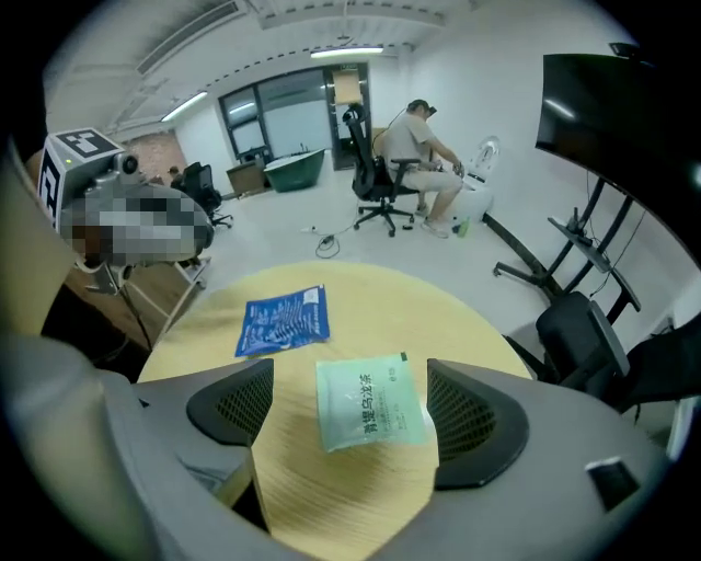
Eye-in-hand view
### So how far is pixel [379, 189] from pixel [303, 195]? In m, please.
2.47m.

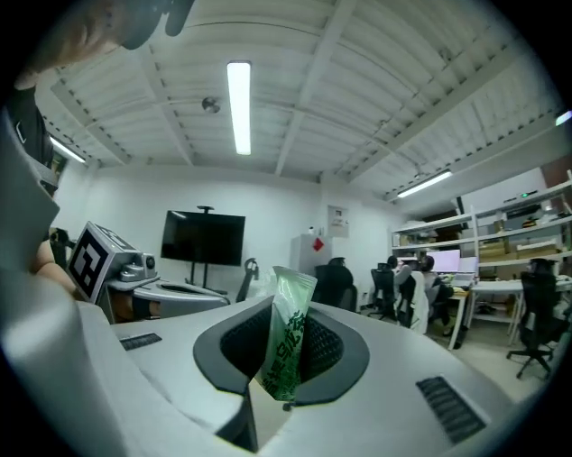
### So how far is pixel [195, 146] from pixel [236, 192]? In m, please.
1.63m.

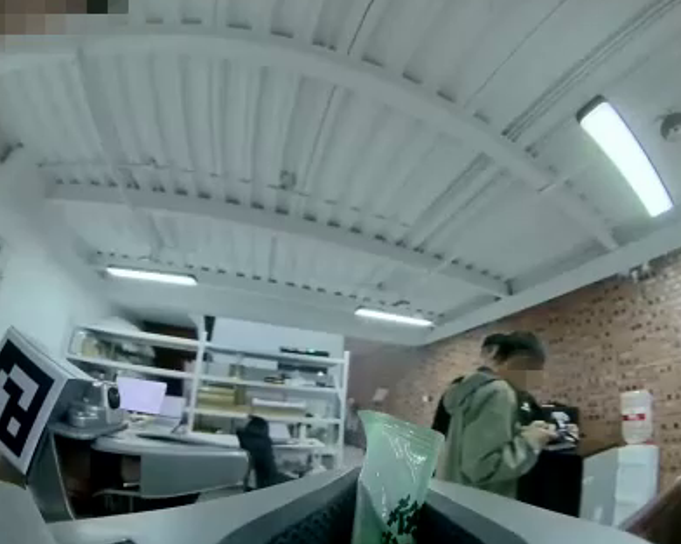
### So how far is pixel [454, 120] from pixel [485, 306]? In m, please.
4.07m.

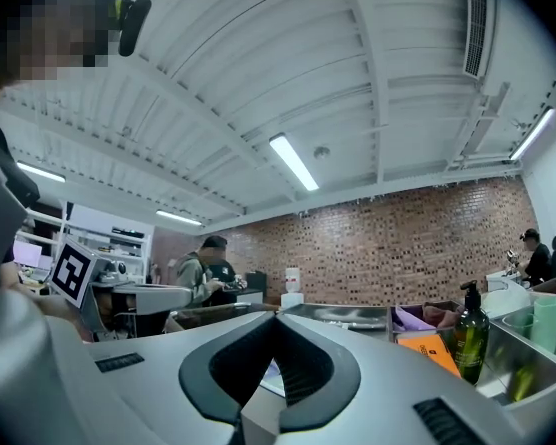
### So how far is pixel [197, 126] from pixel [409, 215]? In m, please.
4.66m.

